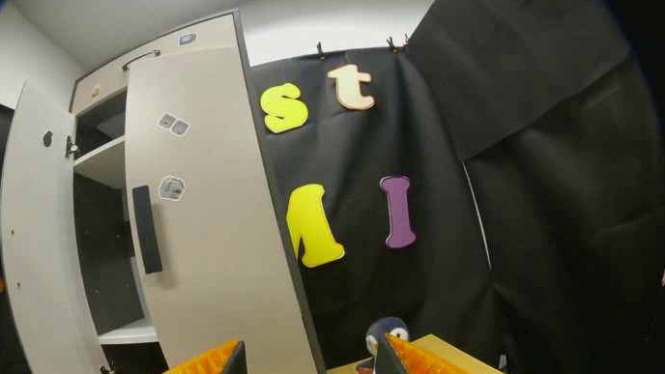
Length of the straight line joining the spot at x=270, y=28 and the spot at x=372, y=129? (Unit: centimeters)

84.3 centimetres.

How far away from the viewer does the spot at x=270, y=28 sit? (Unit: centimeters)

125.1 centimetres.

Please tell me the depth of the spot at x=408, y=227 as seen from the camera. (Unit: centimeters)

102.4 centimetres.

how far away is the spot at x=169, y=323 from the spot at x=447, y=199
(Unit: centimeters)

101.5 centimetres.

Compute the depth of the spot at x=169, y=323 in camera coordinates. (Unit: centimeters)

33.5 centimetres.

